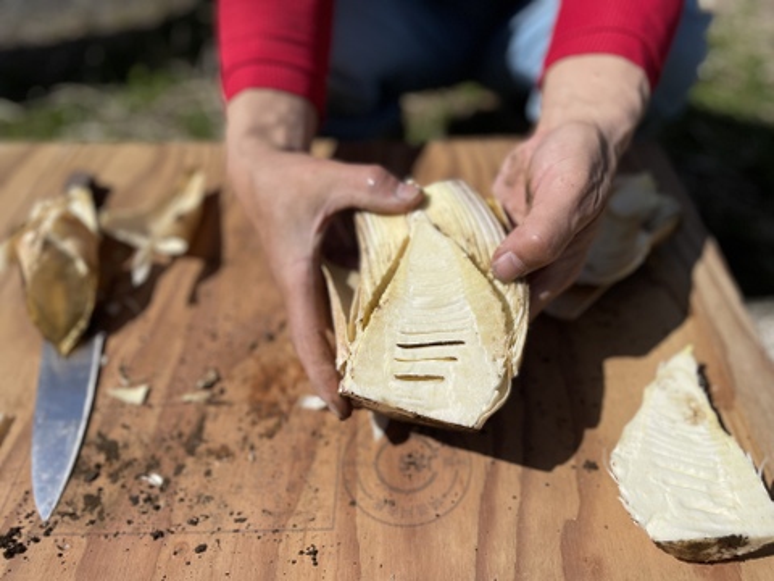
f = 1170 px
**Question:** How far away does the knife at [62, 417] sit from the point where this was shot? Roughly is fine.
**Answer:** Its depth is about 81 cm.

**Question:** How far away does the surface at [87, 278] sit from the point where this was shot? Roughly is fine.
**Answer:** Its depth is about 88 cm.

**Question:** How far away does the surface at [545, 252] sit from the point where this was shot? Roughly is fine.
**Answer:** Its depth is about 74 cm.

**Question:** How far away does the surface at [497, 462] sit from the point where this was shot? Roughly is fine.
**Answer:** Its depth is about 78 cm.

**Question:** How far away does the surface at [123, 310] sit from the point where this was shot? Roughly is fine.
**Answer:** Its depth is about 90 cm.

